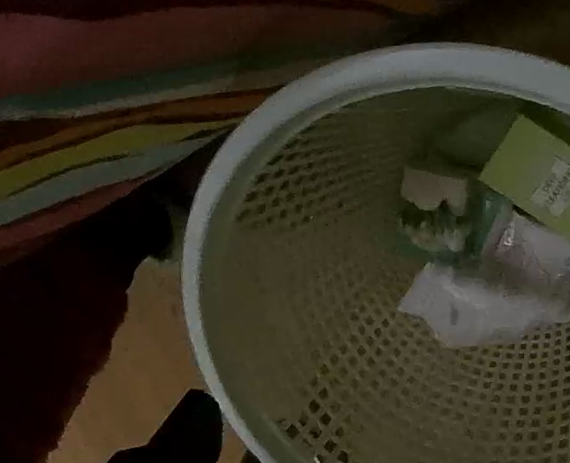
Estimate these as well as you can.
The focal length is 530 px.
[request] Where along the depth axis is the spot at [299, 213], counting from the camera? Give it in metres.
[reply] 0.289 metres
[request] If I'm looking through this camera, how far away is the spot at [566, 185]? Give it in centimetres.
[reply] 29.9 centimetres
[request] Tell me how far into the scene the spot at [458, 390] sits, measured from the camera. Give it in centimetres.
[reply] 31.0 centimetres
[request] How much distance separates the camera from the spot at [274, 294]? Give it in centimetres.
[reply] 28.7 centimetres
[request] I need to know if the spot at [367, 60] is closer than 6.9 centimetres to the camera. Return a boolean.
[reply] false
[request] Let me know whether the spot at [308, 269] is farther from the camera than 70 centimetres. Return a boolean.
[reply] false
